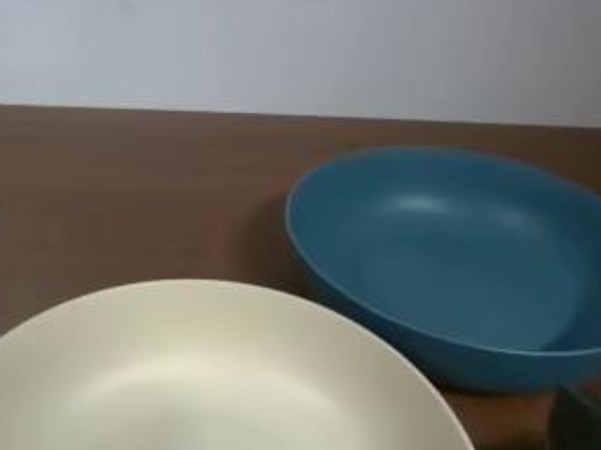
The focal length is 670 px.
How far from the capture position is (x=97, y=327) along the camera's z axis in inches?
12.07

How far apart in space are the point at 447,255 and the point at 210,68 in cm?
27.5

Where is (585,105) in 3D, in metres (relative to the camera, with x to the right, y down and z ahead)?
(0.255, -0.110, 0.647)

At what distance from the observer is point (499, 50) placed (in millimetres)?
610

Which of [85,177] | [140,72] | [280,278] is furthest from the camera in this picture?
[140,72]

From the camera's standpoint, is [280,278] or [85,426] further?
[280,278]

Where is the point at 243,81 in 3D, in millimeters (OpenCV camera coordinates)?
(-53, -131, 601)

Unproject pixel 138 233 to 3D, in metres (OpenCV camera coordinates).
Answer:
(-0.108, 0.006, 0.436)

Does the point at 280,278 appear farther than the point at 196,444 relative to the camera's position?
Yes

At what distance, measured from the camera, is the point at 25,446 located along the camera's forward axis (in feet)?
0.922

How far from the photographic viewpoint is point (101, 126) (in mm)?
569

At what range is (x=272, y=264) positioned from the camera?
0.423m

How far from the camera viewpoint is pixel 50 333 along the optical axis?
0.958 feet

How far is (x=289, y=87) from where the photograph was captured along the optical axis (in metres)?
0.609

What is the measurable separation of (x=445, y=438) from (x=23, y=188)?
0.342 meters

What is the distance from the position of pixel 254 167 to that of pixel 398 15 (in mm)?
188

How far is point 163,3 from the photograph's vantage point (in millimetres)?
556

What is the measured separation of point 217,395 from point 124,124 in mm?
330

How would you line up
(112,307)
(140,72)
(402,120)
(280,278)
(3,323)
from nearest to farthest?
(112,307), (3,323), (280,278), (140,72), (402,120)

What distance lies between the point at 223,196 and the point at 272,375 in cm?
19.5

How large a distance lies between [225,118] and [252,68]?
5.1 centimetres

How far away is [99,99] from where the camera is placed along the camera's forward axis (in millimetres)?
596

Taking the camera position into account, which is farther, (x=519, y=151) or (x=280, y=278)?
(x=519, y=151)
